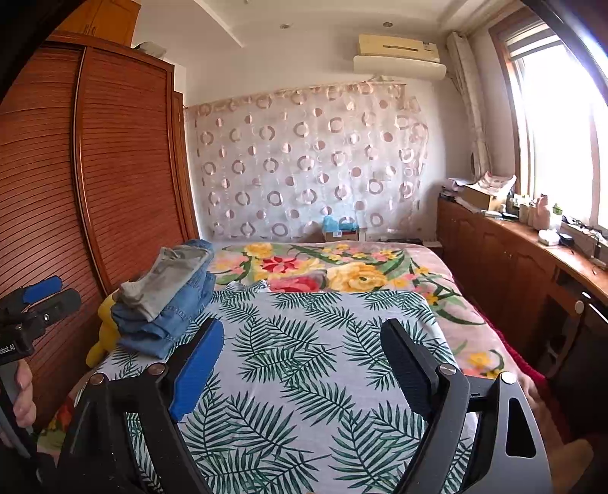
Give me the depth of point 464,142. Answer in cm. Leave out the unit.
166.7
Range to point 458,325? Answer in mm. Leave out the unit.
722
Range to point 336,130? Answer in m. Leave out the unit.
1.858
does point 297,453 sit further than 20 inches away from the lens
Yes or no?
No.
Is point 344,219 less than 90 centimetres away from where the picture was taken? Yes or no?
No.
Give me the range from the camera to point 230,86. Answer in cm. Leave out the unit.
177.8
